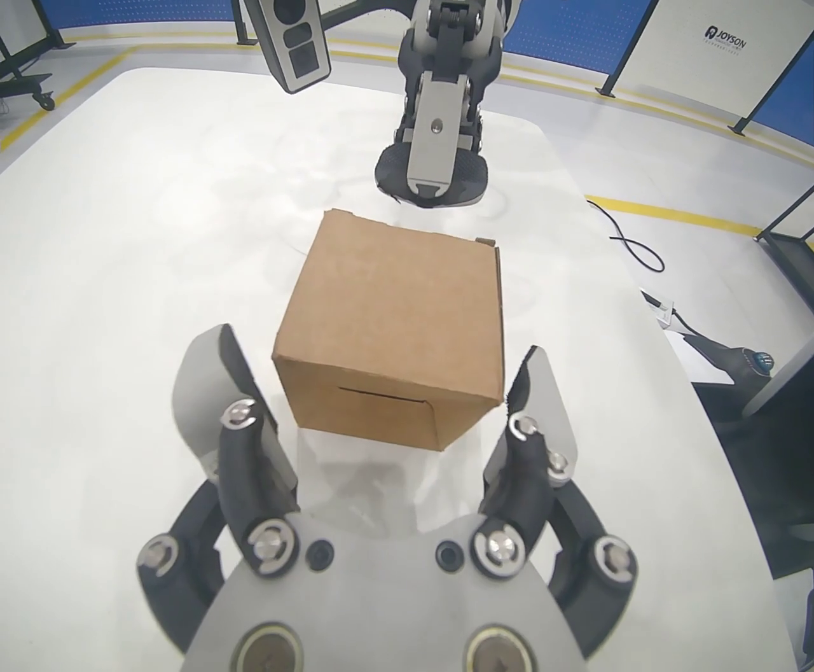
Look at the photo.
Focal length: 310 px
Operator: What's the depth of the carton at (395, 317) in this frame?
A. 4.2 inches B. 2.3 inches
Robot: A
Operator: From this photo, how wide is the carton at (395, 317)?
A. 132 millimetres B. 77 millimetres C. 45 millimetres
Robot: B
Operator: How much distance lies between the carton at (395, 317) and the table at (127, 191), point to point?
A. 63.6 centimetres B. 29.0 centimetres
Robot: B
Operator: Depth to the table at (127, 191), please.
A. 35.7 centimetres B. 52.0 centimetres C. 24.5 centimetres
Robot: C
